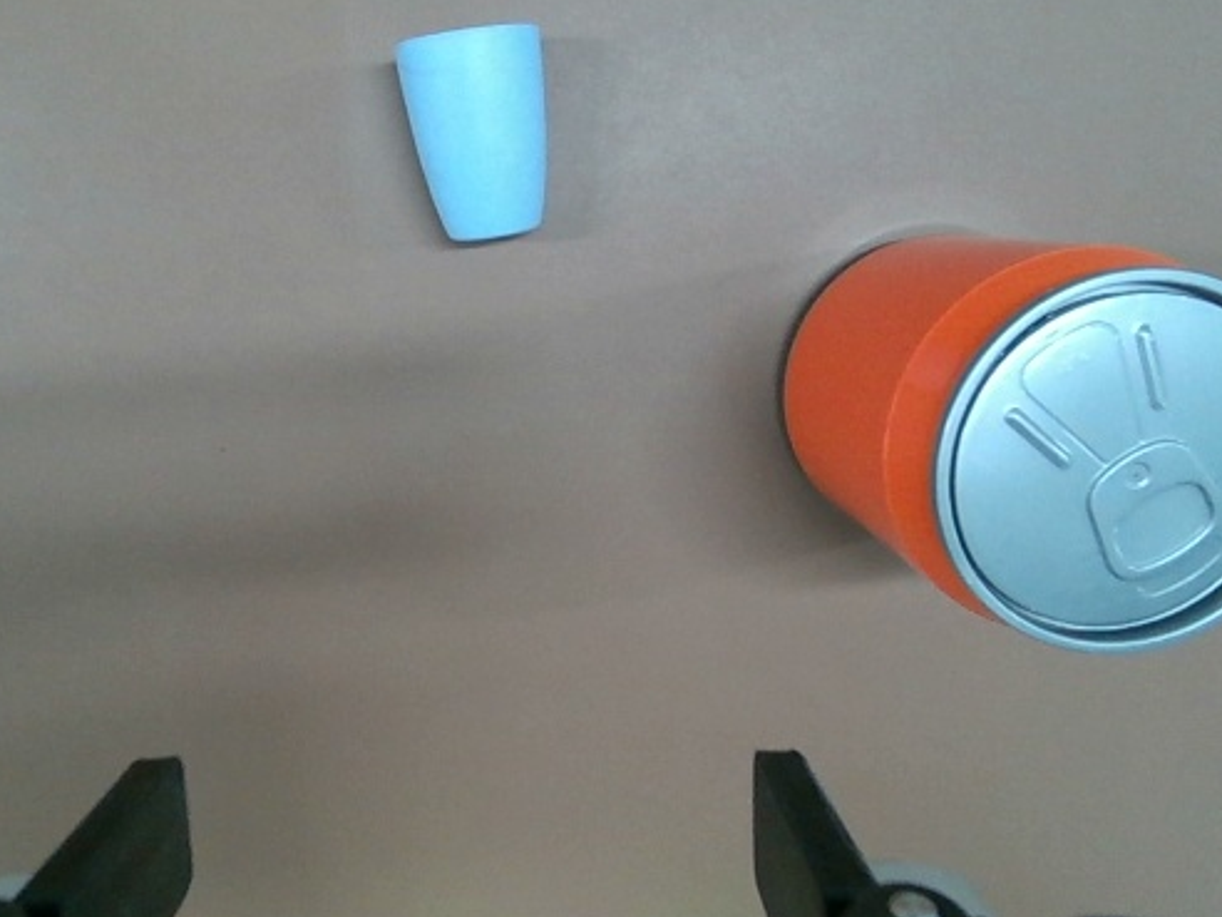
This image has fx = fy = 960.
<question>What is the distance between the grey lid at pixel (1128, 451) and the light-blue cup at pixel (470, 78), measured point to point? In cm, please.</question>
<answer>I'd say 34.6 cm.</answer>
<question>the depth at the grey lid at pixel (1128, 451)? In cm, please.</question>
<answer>It's roughly 39.5 cm from the lens.</answer>
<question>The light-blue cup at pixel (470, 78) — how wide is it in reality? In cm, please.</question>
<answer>About 6.9 cm.</answer>
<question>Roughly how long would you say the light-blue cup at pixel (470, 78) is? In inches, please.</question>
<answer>Looks like 4.3 in.</answer>
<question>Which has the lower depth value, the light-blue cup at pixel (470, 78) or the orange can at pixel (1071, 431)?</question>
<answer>The closer one is the orange can.</answer>
